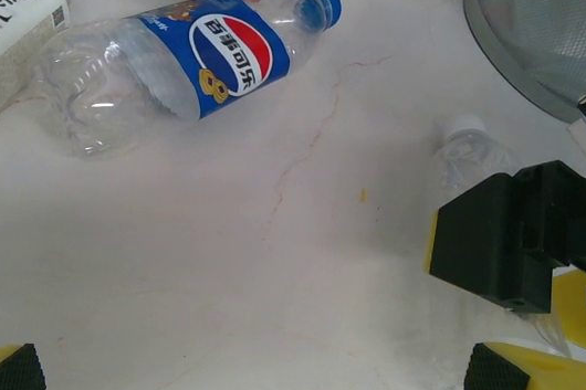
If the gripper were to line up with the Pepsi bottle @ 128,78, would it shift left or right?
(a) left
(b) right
a
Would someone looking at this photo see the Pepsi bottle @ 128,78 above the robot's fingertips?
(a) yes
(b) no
a
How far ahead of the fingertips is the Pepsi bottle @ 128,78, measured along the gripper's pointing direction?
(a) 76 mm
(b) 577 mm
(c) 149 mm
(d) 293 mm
c
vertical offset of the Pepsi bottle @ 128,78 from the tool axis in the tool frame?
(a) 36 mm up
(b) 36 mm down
a
